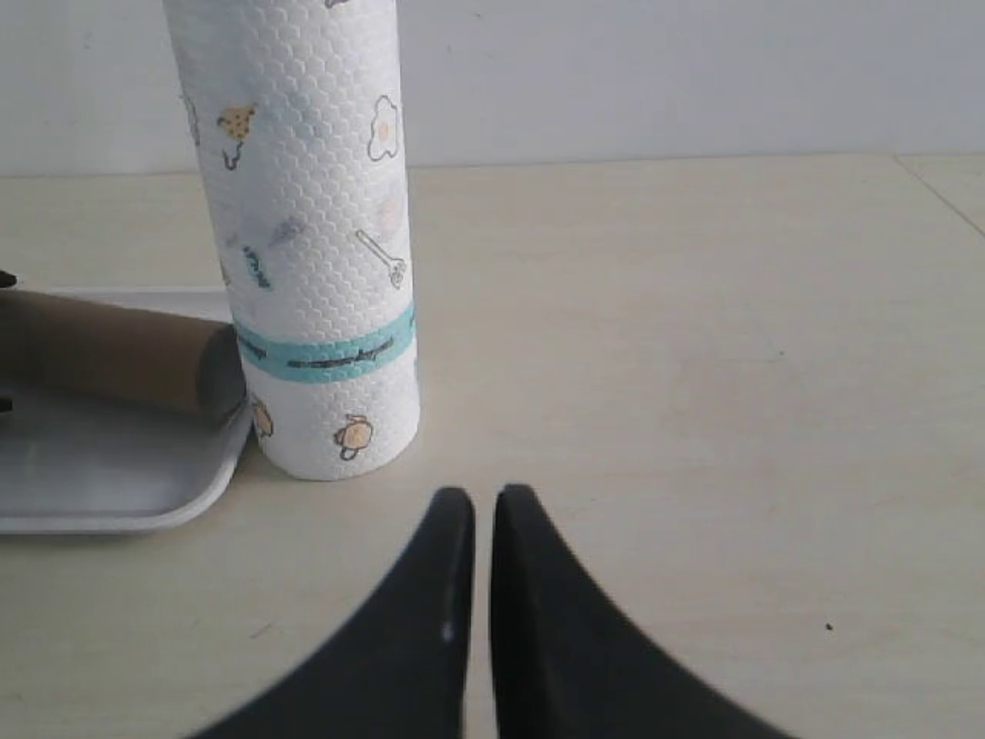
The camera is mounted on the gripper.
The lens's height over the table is 10.5 inches.
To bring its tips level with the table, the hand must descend 6.8 inches.
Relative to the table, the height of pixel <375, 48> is 7.7 inches.
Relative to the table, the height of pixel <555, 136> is 1.1 inches.
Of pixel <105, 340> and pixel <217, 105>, pixel <105, 340> is lower.
